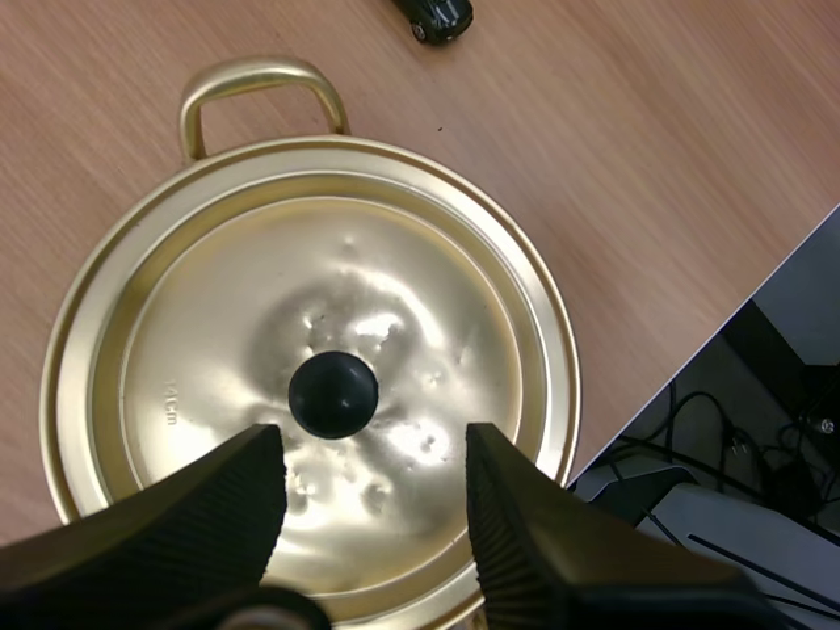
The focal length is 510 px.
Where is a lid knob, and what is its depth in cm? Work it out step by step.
Position in the image: (334, 394)
Opposite edges: (288, 395), (378, 395)
Span in pixels = 378 - 288 = 90 px
Actual span ≈ 2.8 cm
Distance from the camera = focal length * actual span / span in pixels = 510 * 2.8 / 90 = 15.9 cm
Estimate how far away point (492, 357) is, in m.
0.181
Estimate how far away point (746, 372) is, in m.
1.059
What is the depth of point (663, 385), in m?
0.271
